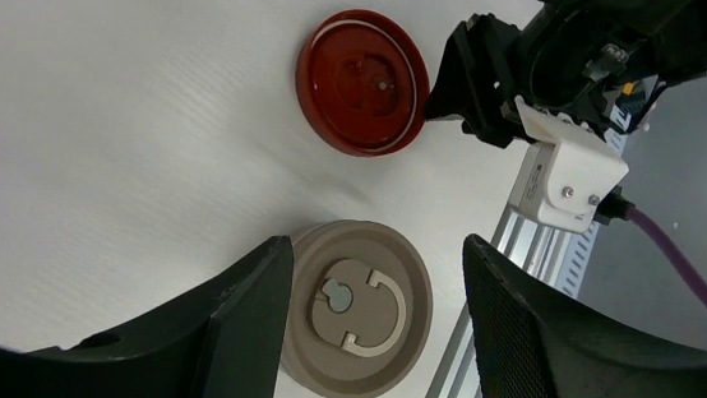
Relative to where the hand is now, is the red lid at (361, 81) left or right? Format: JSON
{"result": "left"}
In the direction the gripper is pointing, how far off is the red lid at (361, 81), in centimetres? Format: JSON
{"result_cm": 24}
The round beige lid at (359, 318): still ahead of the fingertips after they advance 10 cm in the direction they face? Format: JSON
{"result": false}
